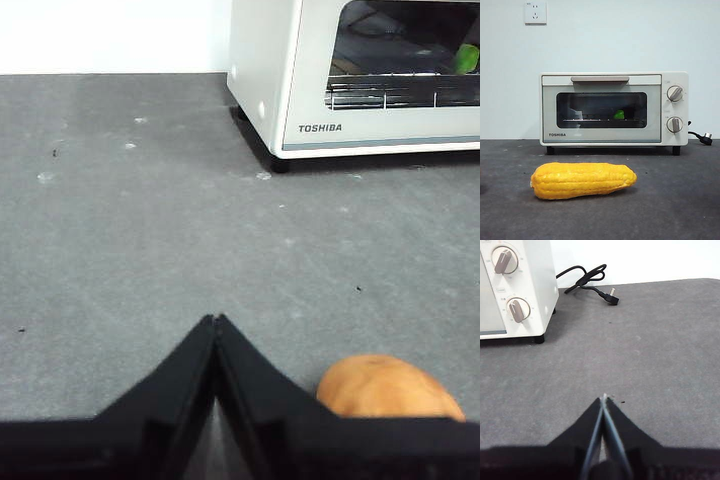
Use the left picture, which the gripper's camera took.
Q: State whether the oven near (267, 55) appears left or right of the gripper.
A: Right.
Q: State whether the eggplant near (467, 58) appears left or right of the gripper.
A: Right.
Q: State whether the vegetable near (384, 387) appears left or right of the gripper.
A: Right.
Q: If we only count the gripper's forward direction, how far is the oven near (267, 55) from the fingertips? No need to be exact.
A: 34 cm.
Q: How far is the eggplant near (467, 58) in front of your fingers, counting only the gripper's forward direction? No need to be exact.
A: 33 cm.
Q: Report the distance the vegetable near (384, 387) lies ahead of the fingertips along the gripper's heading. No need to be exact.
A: 5 cm.
